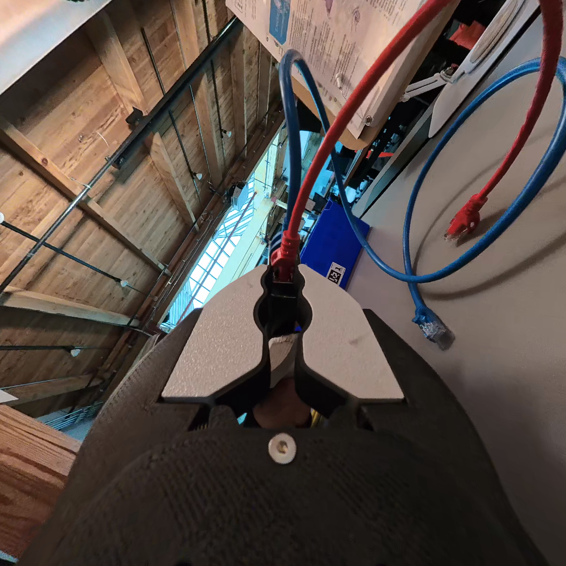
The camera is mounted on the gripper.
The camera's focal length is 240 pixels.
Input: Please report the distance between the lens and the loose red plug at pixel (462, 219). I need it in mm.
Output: It's 181 millimetres away.
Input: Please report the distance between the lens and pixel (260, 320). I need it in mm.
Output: It's 99 millimetres away.
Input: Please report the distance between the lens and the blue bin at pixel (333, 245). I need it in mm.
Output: It's 468 millimetres away.
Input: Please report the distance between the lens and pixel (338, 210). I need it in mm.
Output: It's 483 millimetres away.
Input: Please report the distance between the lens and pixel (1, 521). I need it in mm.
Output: It's 566 millimetres away.
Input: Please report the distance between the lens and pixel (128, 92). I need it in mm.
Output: It's 2625 millimetres away.
